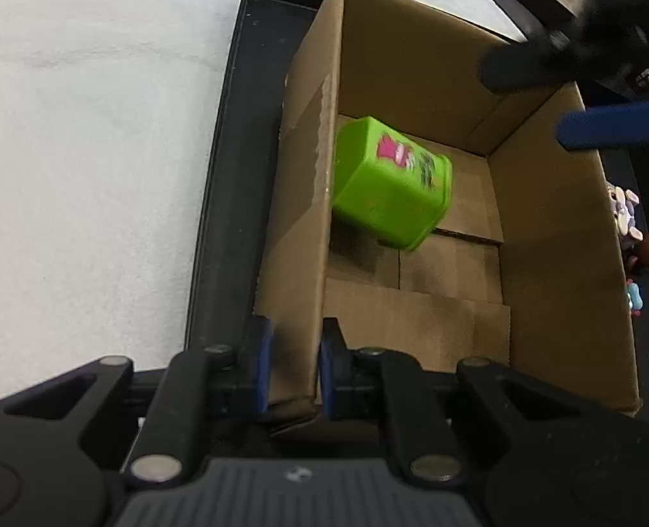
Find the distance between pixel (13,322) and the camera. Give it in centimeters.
Maybe 18.6 cm.

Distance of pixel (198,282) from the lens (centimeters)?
It's about 20.3 cm away.

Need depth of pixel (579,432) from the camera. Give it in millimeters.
About 66 mm.

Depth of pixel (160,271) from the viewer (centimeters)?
Close to 22.2 cm.

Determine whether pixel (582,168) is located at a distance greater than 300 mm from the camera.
no

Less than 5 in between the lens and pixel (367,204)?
no

